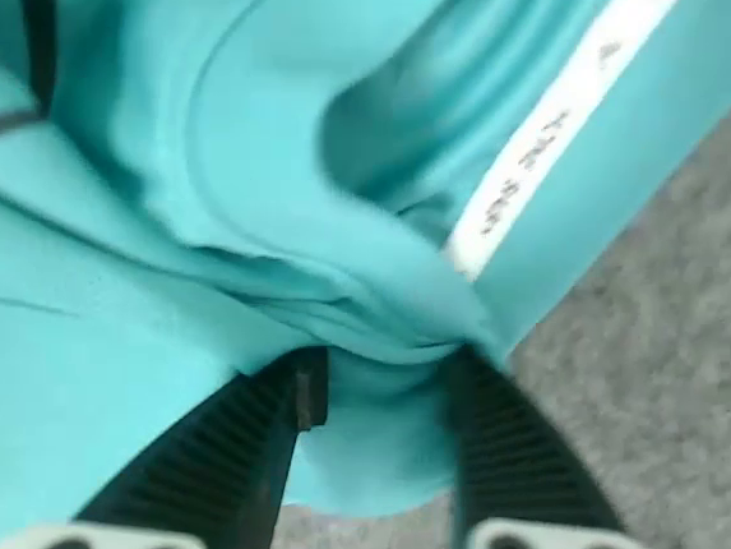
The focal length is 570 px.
Can you measure the surface at (x=485, y=512) to the surface at (x=561, y=54) in centimetres? Reply in plain English. It comes to 7.1 cm.
What's the distance to the surface at (x=49, y=81) from the camera position in centimetres? Reply in plain English. Maybe 9.6 cm.
Is the surface at (x=485, y=512) or the surface at (x=702, y=406) the nearer one? Reply in plain English. Going with the surface at (x=485, y=512).
How far is the surface at (x=537, y=425) from where the picture was taken in centimetres? Reply in plain English. It's about 9.9 cm away.
How far off is the surface at (x=49, y=81) from the surface at (x=456, y=79) in centimetres? Reply in plain English. Best guess: 6.8 cm.
Distance of the surface at (x=288, y=397) from the lens in centimetres? Reply in plain English. That's 11.1 cm.
Give the depth of the surface at (x=456, y=79) relative to the camera. (in centimetres) Reply in plain English. 9.6 cm, roughly.
